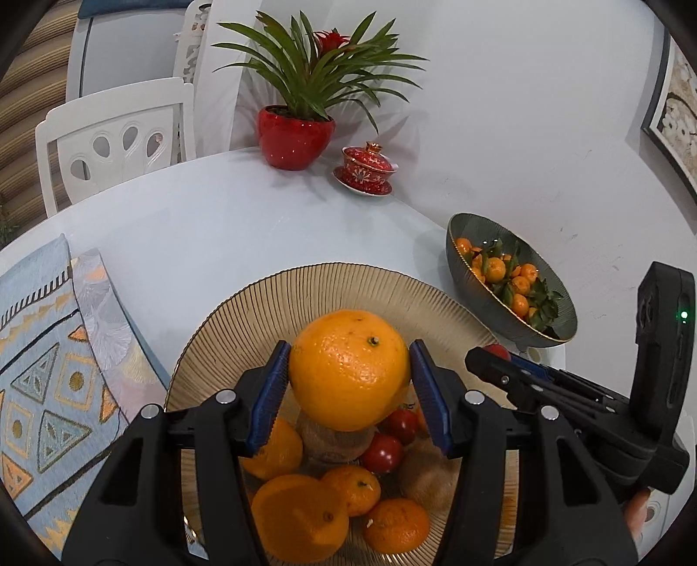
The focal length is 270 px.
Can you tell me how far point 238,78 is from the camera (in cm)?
40.0

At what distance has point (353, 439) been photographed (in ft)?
0.50

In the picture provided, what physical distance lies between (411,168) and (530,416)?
1.732ft

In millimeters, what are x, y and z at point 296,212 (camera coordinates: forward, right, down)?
(401, -80, -103)

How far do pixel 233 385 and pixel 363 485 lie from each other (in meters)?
0.11

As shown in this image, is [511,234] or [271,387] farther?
[511,234]

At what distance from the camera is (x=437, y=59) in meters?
0.36

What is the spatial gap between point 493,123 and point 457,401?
1.617 feet

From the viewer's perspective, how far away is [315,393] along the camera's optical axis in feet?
0.31

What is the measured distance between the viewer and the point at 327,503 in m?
0.10

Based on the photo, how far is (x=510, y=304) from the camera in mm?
332

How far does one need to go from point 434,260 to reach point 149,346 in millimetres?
407

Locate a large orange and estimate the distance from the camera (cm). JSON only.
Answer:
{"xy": [350, 367], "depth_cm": 9.3}

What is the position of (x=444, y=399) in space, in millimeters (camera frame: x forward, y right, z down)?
(75, 30, 38)

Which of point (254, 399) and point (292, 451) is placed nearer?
point (254, 399)

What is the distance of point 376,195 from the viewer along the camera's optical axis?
47.9 centimetres

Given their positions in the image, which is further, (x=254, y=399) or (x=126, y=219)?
(x=126, y=219)

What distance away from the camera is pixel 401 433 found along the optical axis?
185 mm
